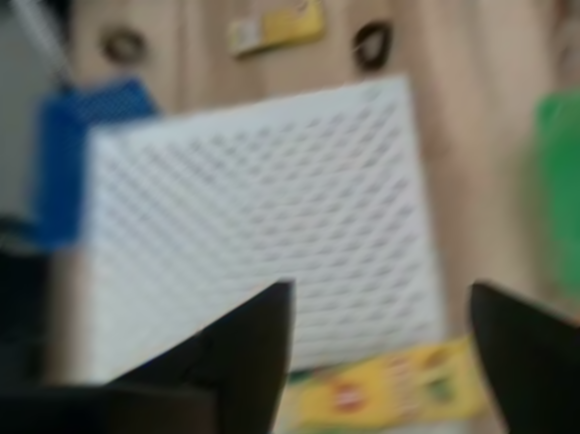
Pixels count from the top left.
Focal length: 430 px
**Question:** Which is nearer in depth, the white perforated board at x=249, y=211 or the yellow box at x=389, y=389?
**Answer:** the yellow box

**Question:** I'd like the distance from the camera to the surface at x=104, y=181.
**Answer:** 305 mm

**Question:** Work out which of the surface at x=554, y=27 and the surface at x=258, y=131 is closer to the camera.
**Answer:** the surface at x=258, y=131

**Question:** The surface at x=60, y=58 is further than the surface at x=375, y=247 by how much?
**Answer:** 283 mm

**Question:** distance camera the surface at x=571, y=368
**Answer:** 60 mm

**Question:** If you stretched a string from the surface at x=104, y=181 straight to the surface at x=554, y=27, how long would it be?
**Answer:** 400 mm

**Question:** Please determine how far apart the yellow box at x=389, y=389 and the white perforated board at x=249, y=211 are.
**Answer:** 131 mm

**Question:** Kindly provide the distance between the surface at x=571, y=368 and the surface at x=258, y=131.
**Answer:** 239 mm

